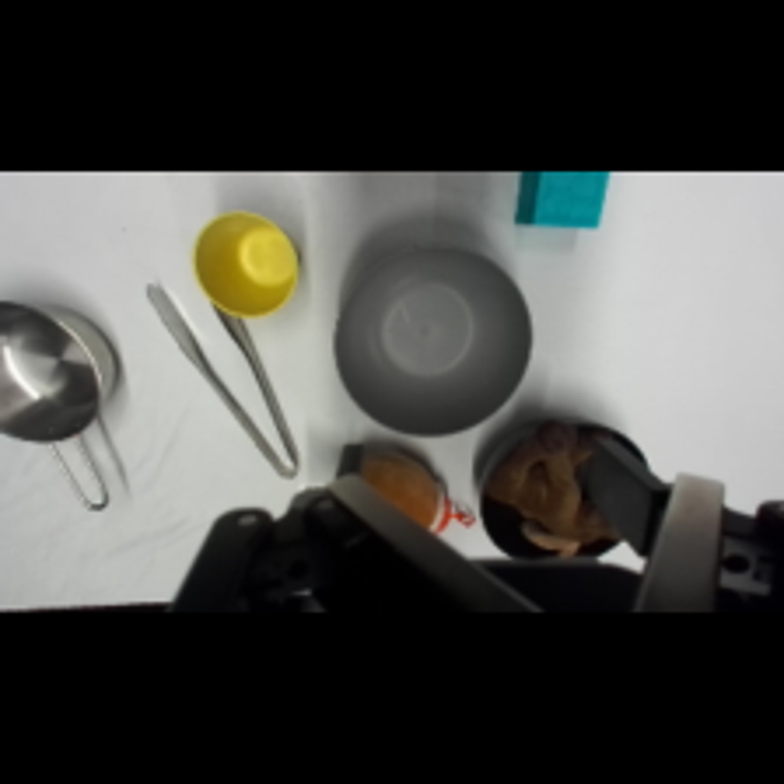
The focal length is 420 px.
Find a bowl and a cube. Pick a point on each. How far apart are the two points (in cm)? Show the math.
Bowl: pixel (432, 337), depth ≈ 42.2 cm
Cube: pixel (561, 197), depth ≈ 33.9 cm
Difference across the image ≈ 14.0 cm
Depth difference = 42.2 - 33.9 = 8.3 cm
Total distance = √(difference across the image² + depth difference²) = √(14.0² + 8.3²) = 16.3 cm
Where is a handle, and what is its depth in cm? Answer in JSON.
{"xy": [82, 474], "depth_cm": 46.9}
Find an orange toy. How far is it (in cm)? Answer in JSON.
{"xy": [407, 488], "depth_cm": 41.8}
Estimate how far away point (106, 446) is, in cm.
45.7
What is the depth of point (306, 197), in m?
0.378
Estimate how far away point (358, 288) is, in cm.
36.1
